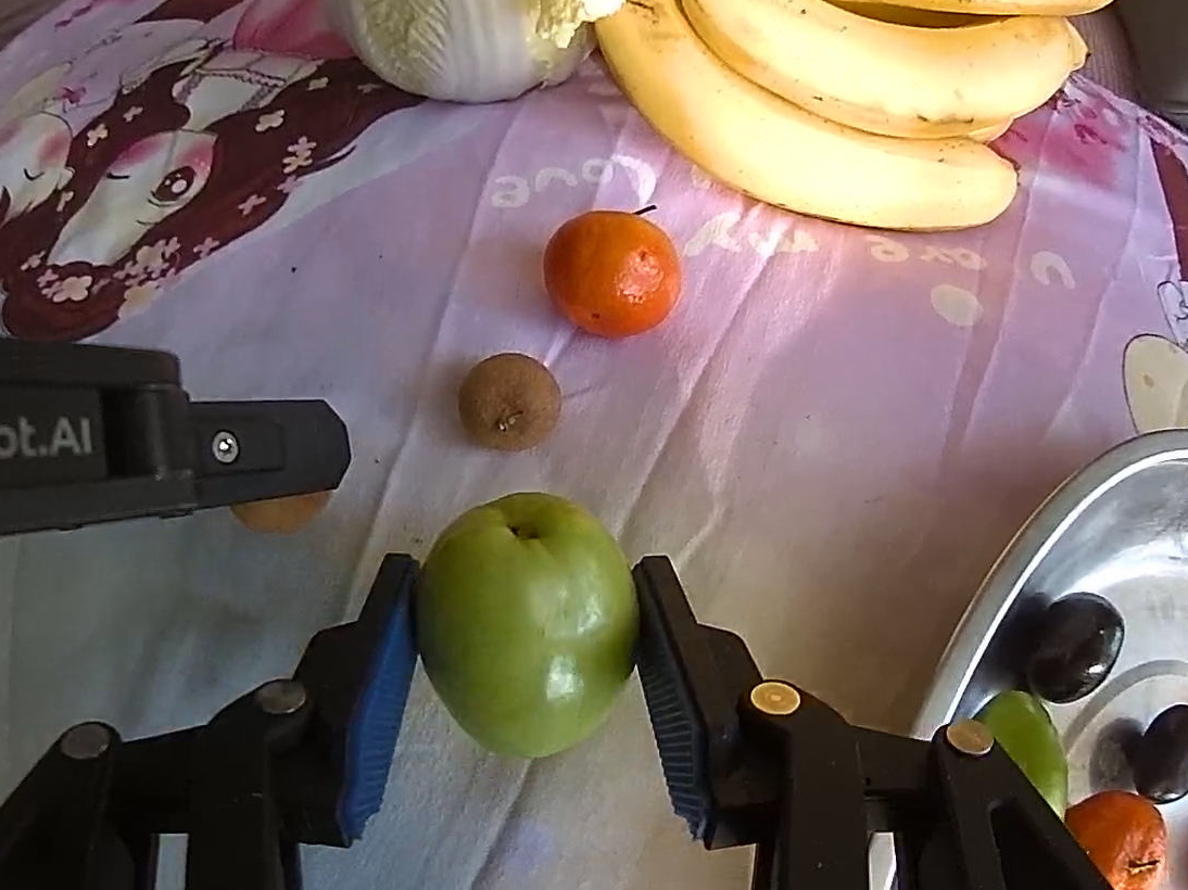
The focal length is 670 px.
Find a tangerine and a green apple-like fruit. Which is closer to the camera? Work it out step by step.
Tangerine: at (613, 271), depth ≈ 17.0 cm
Green apple-like fruit: at (529, 625), depth ≈ 9.5 cm
Depths: 9.5 < 17.0
Closer: green apple-like fruit
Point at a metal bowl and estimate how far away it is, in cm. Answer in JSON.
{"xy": [1050, 555], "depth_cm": 11.7}
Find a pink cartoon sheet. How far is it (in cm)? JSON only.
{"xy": [833, 391], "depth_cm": 17.2}
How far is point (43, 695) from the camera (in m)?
0.148
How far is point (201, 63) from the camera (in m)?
0.287
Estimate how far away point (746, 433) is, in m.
0.170
